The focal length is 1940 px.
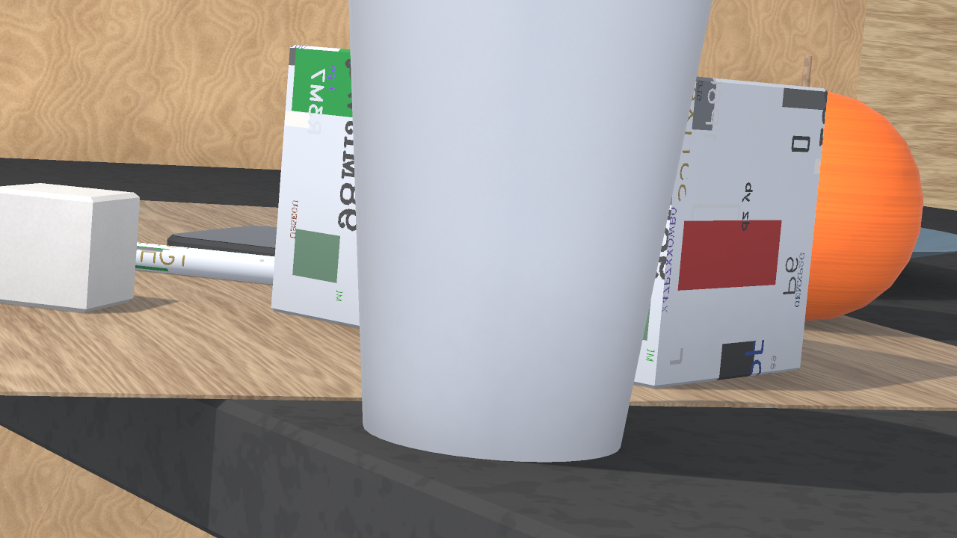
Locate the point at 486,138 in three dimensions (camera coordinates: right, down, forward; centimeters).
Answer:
(0.1, -2.3, 34.6)

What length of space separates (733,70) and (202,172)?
0.465 meters

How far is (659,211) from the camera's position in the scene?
1.197 ft

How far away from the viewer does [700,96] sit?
0.451 meters

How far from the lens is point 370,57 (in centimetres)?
35.8

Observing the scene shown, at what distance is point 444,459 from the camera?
0.355m

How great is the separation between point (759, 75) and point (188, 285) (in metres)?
0.914

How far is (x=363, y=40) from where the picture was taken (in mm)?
360

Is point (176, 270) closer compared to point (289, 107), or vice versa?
point (289, 107)

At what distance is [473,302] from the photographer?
0.352m

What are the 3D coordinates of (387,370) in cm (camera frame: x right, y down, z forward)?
(-1.7, 1.9, 36.4)

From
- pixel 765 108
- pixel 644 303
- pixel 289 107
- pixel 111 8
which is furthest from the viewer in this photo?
pixel 111 8

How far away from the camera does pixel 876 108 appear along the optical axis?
3.754 metres

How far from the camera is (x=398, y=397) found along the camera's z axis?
0.363 metres

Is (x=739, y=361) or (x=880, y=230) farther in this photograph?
(x=880, y=230)

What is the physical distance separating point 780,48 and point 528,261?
1.118m

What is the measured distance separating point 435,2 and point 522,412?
7.6cm
